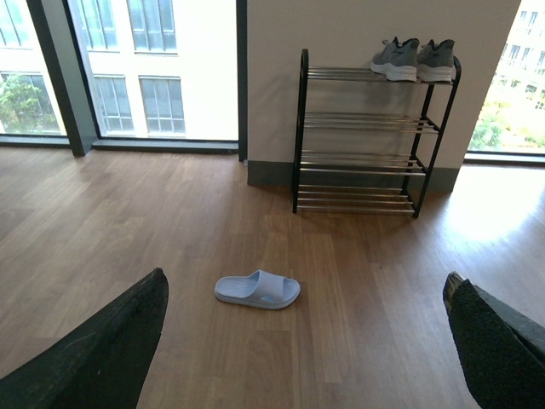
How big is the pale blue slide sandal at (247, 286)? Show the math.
Actual size ≈ 21.3 cm
Edges: (217, 281), (297, 295)
Size in the image = √((297 − 217)² + (295 − 281)²) = 81 px
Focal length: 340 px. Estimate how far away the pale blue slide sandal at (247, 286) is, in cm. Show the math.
Distance = focal length × actual size ÷ size in the image = 340 × 21.3 ÷ 81 = 89.4 cm
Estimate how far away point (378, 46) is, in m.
1.178
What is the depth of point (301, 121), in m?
1.146
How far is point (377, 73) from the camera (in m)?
1.131
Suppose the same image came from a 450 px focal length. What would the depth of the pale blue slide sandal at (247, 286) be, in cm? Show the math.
Distance = focal length × actual size ÷ size in the image = 450 × 21.3 ÷ 81 = 118.3 cm
